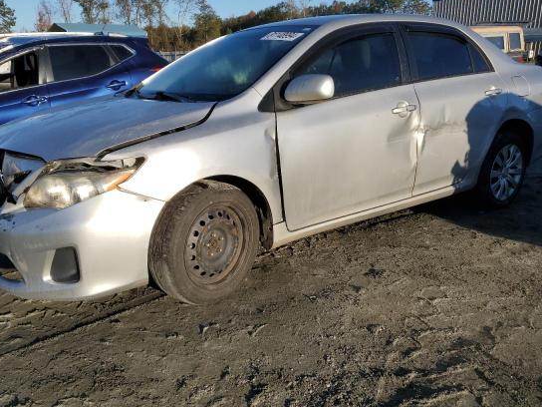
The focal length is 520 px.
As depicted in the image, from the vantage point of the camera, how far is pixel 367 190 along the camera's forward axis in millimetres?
3593

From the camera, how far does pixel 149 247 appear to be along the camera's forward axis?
2.77m

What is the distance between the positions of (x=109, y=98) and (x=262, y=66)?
1239 mm

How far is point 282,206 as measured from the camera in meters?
3.22

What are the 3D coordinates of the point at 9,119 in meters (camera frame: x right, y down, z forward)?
(-2.76, -0.89, 5.45)

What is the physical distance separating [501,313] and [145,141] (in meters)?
2.20

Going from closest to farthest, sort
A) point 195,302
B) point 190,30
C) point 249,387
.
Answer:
point 249,387, point 195,302, point 190,30

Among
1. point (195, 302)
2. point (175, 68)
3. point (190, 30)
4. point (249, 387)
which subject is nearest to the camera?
point (249, 387)

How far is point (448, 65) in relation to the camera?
13.6 ft

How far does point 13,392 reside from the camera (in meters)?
2.35

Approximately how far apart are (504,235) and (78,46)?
504cm

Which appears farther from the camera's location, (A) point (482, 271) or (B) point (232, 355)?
(A) point (482, 271)

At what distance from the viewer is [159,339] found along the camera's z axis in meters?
2.77

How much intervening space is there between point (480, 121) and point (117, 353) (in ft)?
10.5

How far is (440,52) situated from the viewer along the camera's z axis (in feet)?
13.5

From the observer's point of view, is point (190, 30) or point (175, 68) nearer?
point (175, 68)

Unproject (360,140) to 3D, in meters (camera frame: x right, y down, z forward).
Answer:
(0.58, -0.41, 3.46)

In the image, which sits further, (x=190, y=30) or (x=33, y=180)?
(x=190, y=30)

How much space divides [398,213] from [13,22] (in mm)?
31399

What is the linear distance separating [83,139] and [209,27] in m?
31.7

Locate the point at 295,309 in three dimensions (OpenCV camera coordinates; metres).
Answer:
(0.14, 0.62, 3.05)

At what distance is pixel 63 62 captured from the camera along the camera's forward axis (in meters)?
6.02

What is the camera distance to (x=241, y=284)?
3365mm
